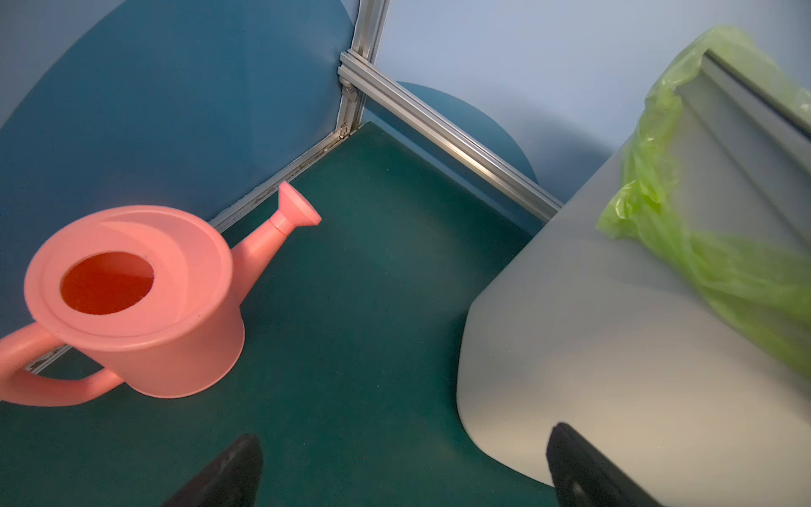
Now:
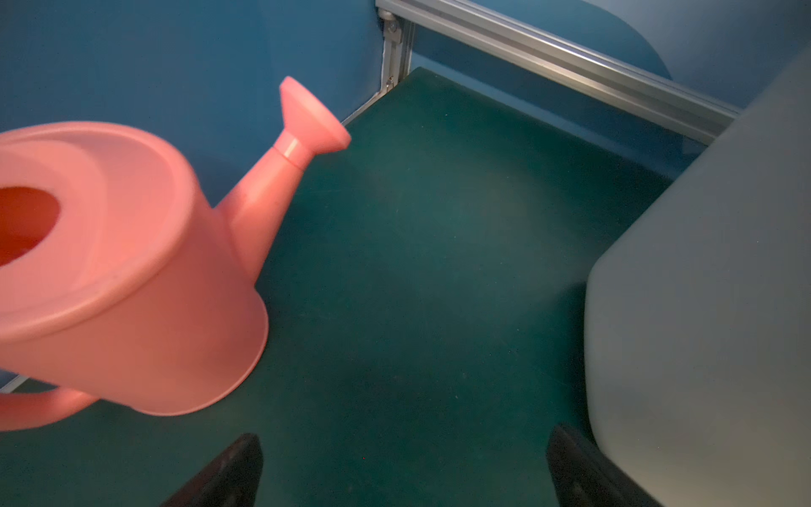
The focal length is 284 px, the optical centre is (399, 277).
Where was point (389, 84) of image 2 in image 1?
[343, 128]
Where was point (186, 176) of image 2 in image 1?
[227, 252]
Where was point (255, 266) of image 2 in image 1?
[246, 294]
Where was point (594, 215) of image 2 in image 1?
[481, 261]
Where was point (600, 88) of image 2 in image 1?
[490, 175]
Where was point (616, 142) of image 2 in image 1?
[503, 207]
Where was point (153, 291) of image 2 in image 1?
[211, 321]
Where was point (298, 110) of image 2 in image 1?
[289, 203]
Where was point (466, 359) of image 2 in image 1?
[385, 360]
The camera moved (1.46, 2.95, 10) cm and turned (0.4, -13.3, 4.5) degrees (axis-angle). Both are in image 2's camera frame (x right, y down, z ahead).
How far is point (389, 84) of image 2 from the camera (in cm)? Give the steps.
Match in image 1: (343, 128)
Lens distortion: small, but non-square pixels can throw off triangulation
Depth ≈ 43.7 cm
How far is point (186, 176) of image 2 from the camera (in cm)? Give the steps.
Match in image 1: (227, 252)
Lens distortion: small
Without the rotation = (227, 252) rotated by (-0.4, 13.3, -4.5) degrees = (306, 266)
Parallax in x = 306 - 186 = 120 px
Pixels from centre = 306 - 399 = -93 px
Depth = (focal length * move right - pixels from centre * move ahead) / parallax = (284 * 1.46 - (-93) * 10) / 120 = (414.64 - (-930)) / 120 = 1344.64 / 120 = 11.2 cm
